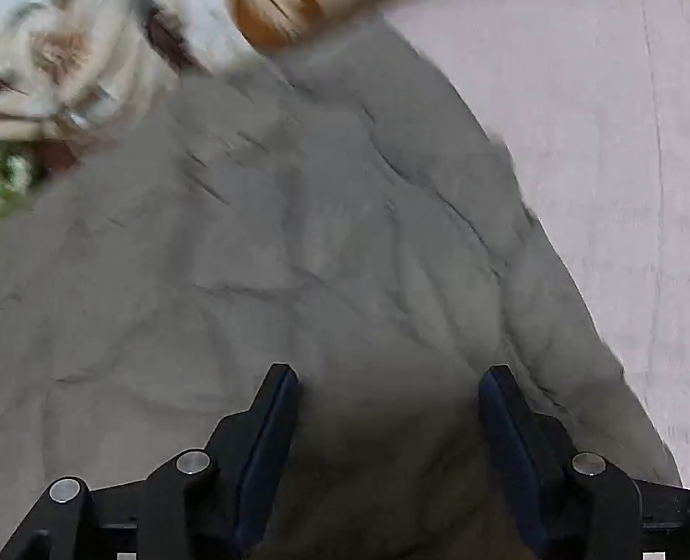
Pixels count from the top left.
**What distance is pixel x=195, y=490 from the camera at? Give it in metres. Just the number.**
0.07

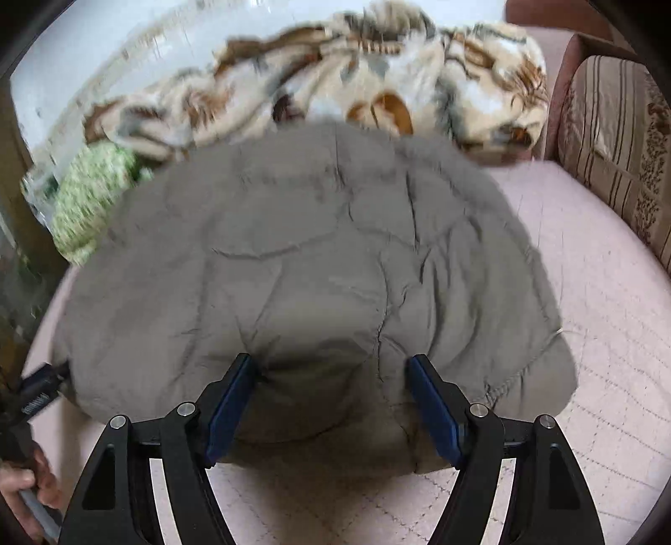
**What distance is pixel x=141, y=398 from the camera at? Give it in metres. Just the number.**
0.11

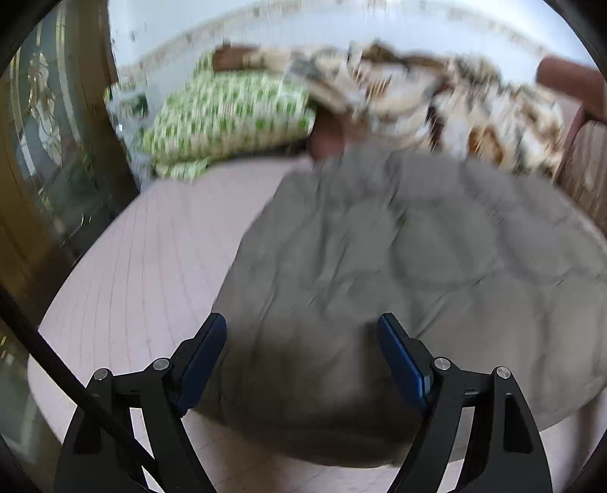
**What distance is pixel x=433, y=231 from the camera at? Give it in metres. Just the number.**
0.16

